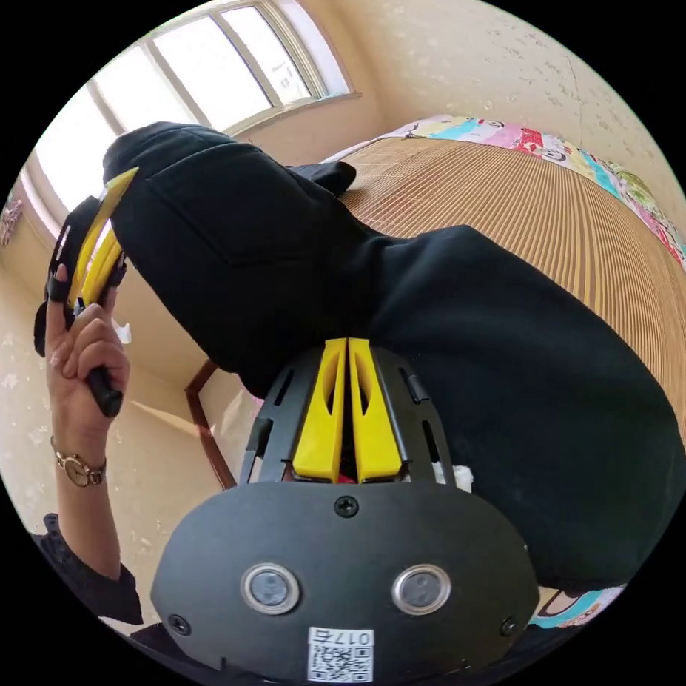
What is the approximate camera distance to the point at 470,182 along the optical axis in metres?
0.275

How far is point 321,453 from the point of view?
63 millimetres

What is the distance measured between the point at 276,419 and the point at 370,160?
2.264 ft

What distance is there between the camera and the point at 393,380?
8.8 centimetres

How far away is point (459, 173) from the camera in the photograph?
301 mm

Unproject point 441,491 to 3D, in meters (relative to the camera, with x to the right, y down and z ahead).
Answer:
(0.027, 0.040, 0.045)

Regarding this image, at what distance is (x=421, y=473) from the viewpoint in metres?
0.055

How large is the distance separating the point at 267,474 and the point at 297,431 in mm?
19

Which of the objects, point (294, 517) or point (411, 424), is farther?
point (411, 424)

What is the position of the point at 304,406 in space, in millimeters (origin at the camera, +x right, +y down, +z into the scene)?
(-15, 25, 78)

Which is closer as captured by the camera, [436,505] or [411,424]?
[436,505]

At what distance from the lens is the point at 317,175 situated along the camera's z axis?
0.325 metres

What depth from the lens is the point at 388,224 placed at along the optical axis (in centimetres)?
27.6

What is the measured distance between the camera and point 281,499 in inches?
1.74

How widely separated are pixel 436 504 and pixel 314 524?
32 millimetres

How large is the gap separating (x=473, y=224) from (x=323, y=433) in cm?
30.6

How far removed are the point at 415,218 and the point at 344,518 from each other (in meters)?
0.336

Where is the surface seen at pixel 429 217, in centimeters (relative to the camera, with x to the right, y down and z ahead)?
(12.5, -18.1, 25.5)

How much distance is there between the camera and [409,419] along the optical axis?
72 millimetres
